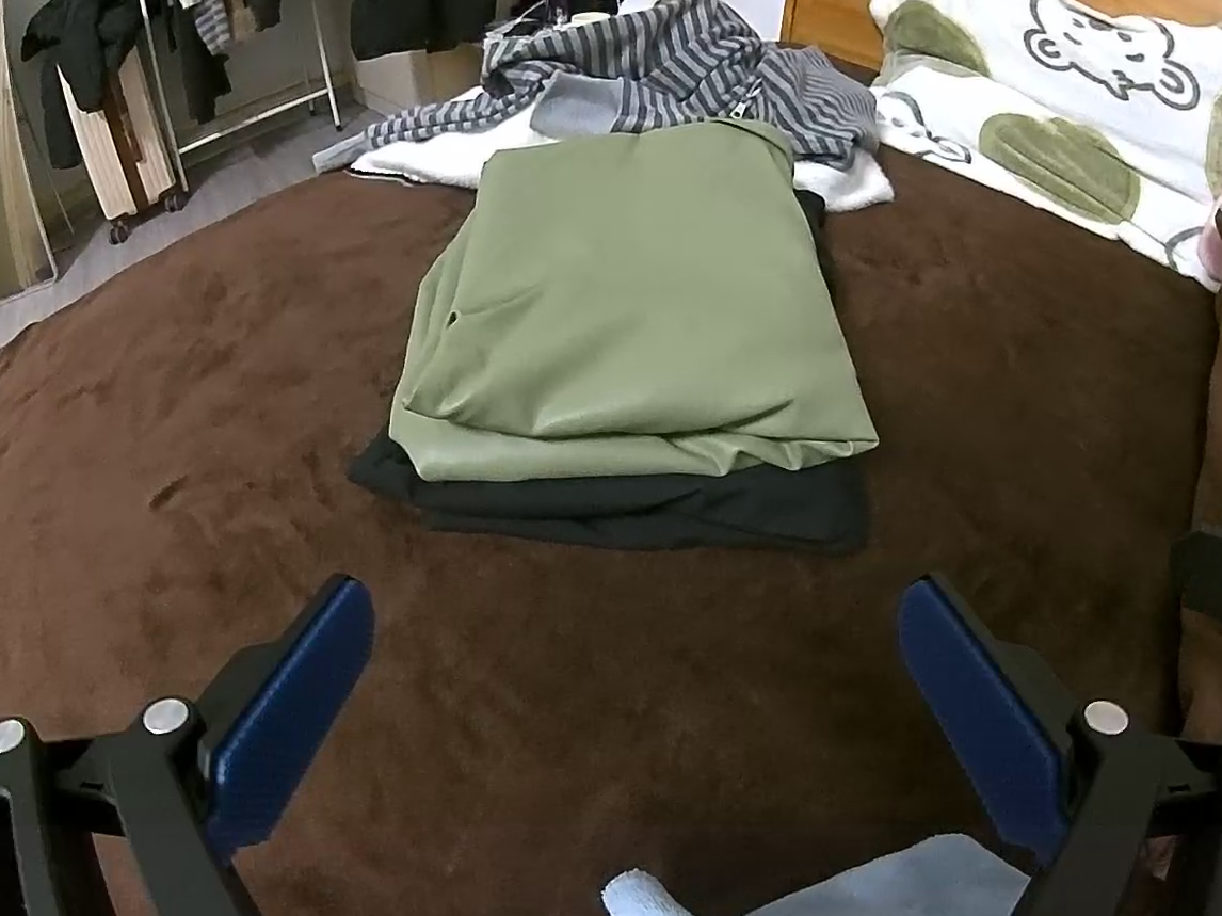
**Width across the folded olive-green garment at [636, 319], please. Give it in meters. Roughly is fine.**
0.26

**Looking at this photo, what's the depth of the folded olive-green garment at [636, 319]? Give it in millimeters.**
347

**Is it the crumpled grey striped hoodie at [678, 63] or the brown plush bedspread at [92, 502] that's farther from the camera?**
crumpled grey striped hoodie

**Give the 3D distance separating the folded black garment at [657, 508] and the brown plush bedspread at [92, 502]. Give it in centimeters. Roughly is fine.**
42

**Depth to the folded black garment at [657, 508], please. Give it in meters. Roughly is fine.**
0.35

